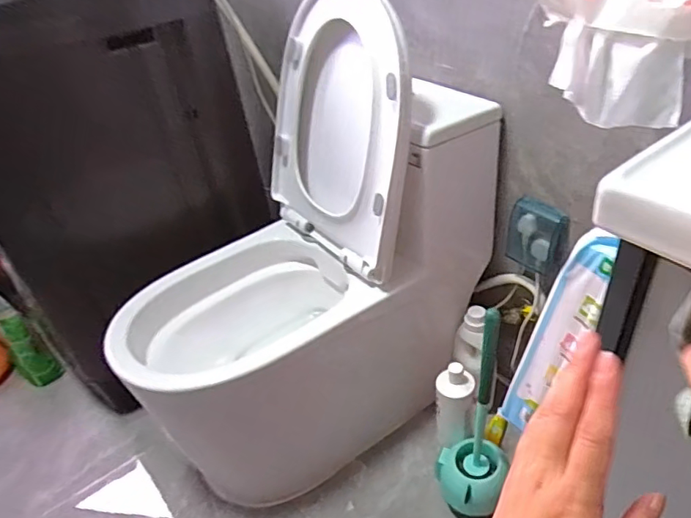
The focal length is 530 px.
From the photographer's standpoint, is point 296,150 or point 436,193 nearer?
point 436,193

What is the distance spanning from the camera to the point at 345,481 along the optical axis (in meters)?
1.067

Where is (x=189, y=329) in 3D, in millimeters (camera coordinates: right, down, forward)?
(-283, 136, 1032)

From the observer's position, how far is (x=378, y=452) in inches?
43.82

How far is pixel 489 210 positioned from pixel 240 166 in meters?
0.578

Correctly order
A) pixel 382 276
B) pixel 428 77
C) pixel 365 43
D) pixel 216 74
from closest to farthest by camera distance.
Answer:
pixel 365 43 < pixel 382 276 < pixel 428 77 < pixel 216 74

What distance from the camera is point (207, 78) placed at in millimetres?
1119

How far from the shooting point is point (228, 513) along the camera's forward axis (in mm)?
1059

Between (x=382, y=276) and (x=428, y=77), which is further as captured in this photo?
(x=428, y=77)

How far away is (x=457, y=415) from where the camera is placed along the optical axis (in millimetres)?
965

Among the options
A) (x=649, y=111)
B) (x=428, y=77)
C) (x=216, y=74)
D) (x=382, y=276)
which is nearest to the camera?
(x=649, y=111)

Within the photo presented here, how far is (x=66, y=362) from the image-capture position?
54.68 inches

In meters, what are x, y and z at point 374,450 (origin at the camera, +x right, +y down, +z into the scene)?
(0.069, 0.422, 1.124)

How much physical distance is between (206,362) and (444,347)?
1.589ft

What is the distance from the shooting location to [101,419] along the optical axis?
1252mm

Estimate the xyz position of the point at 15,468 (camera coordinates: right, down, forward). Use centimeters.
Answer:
(-69.5, 45.7, 121.3)

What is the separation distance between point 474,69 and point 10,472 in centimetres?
126.0

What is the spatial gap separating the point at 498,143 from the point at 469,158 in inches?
2.72

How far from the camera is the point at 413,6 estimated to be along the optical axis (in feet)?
3.216

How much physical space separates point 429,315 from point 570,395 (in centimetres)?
77.7

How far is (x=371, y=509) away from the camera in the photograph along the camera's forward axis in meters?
1.007

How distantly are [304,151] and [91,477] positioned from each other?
822 millimetres

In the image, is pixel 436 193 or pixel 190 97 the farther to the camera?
pixel 190 97
